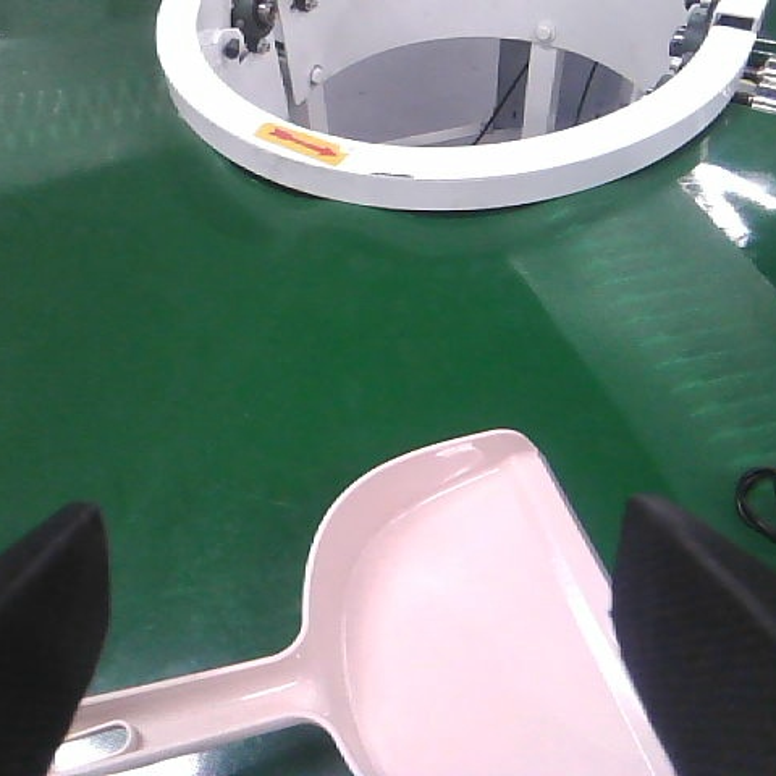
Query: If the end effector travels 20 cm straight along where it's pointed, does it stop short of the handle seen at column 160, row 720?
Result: No.
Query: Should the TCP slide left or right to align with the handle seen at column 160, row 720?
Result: The handle seen at column 160, row 720? left.
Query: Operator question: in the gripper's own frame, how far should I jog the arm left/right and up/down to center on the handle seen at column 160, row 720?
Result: The gripper should go 8.3 cm left and 19.5 cm down.
